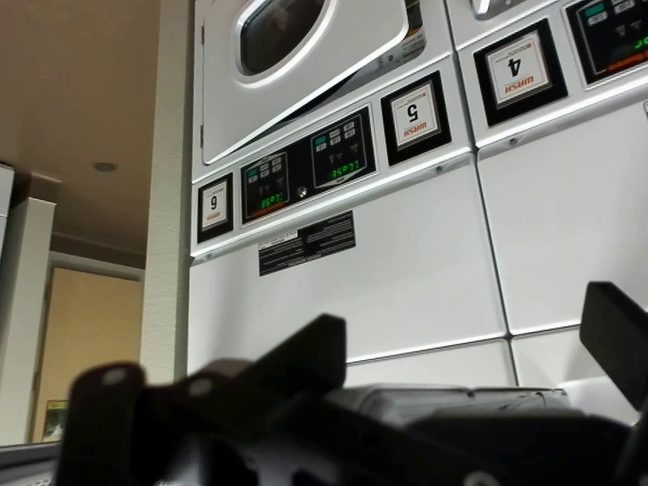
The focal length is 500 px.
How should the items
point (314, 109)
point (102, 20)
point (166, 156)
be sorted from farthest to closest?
point (102, 20) → point (166, 156) → point (314, 109)

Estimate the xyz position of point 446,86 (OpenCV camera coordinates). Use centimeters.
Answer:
(20.1, -25.8, 80.2)

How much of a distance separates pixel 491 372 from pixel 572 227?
0.22m

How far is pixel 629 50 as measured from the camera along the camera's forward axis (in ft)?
2.06

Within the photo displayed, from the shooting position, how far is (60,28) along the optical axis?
6.884 feet

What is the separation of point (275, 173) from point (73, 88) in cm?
188.4

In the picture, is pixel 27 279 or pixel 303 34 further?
pixel 27 279

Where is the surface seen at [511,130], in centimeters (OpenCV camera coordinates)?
(27.4, -16.5, 71.0)

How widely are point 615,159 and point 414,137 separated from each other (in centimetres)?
31.2

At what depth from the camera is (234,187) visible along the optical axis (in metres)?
1.11

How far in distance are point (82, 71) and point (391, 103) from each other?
1977mm

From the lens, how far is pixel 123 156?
3017 mm

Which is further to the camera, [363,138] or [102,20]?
[102,20]

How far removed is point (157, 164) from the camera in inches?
53.09

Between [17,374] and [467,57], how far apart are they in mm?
2963

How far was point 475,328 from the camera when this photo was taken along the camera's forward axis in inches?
26.75

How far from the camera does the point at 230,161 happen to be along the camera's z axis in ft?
3.73

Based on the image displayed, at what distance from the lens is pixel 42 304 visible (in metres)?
3.06

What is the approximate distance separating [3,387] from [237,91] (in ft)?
8.00

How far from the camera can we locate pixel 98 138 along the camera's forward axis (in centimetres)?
285.1

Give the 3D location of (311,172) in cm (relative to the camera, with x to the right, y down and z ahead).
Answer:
(-2.3, -13.7, 96.1)

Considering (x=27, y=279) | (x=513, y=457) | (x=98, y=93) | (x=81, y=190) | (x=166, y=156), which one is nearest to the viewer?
(x=513, y=457)

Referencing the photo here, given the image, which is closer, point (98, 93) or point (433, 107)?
point (433, 107)
